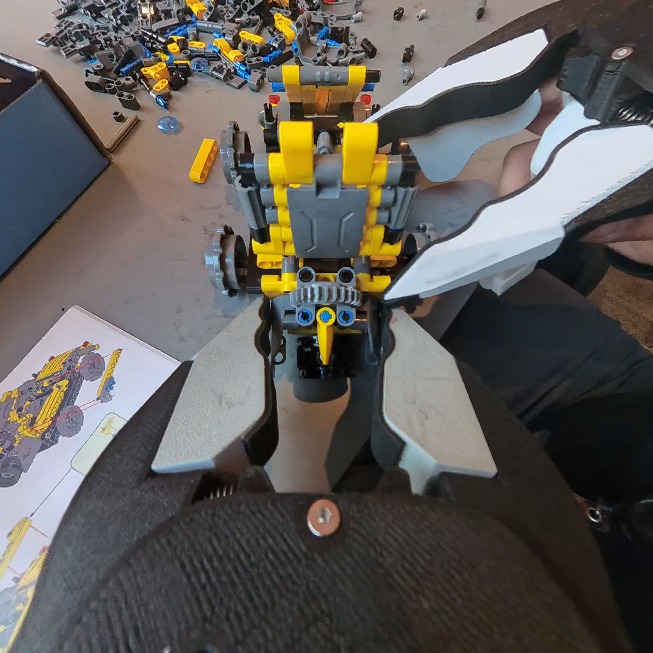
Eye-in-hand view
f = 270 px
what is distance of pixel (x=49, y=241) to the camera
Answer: 18.2 cm
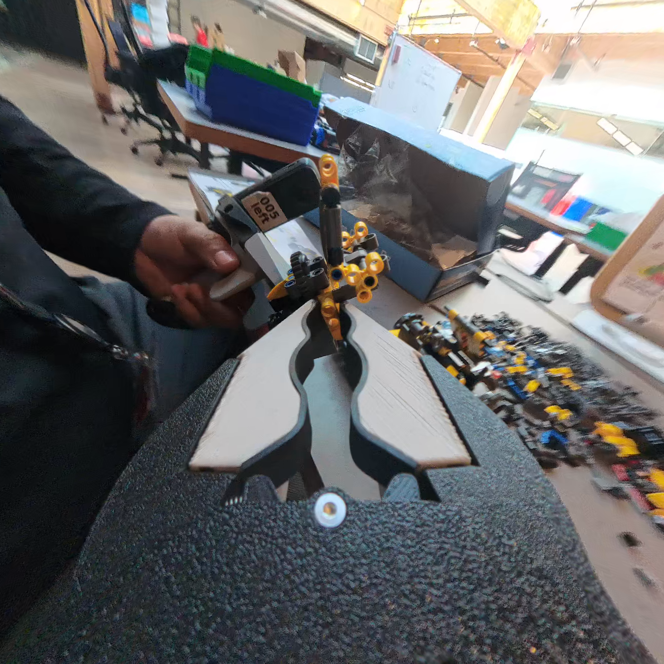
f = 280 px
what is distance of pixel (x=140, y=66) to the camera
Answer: 110.6 cm
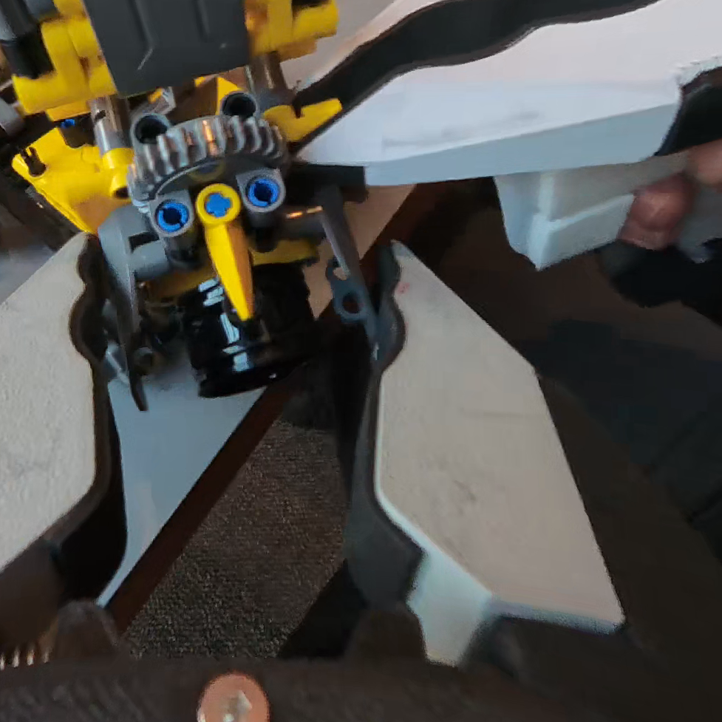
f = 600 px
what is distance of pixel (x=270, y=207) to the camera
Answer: 10.2 cm
